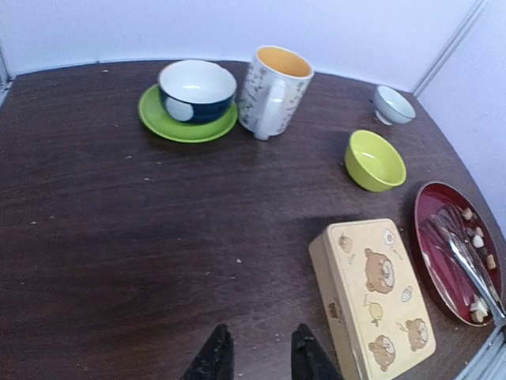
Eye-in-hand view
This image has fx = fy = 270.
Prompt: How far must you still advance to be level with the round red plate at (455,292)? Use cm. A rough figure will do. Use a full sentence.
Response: The remaining forward travel before the fingers are even with the round red plate at (455,292) is 20 cm.

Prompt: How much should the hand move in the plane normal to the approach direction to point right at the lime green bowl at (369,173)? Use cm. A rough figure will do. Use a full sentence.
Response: To line the gripper up with the lime green bowl at (369,173) in its own frame, it should move 16 cm right and 3 cm down.

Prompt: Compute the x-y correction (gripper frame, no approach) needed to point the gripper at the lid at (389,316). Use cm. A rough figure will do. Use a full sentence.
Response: The sideways and vertical offset from the gripper's axis to the lid at (389,316) is 14 cm right and 14 cm down.

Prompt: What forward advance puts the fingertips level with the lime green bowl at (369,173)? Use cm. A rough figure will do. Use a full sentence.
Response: The forward distance from the fingertips along the approach axis to the lime green bowl at (369,173) is 29 cm.

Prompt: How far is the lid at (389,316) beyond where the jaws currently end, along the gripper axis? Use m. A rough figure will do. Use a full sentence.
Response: The approach-axis offset between the TCP and the lid at (389,316) is 0.12 m.

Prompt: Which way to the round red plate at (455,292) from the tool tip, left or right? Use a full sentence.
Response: Relative to the gripper, the round red plate at (455,292) is on the right.

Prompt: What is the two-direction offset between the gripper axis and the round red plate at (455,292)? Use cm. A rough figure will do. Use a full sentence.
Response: Aligning the claw with the round red plate at (455,292) in the tool frame takes 34 cm right and 21 cm down.

